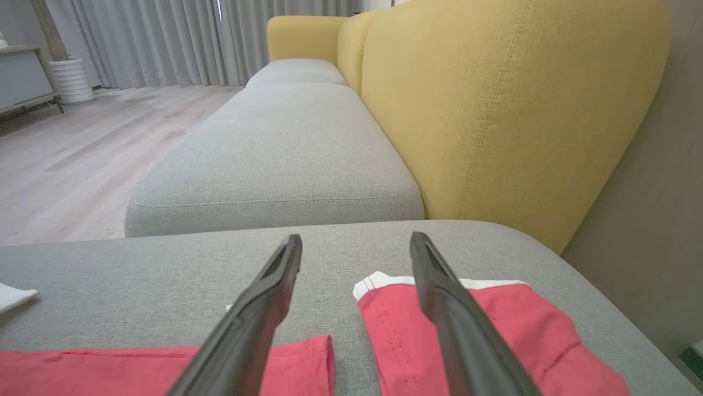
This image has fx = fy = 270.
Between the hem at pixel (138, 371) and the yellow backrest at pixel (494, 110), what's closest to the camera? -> Closer: the hem
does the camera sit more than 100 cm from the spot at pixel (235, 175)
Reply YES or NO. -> NO
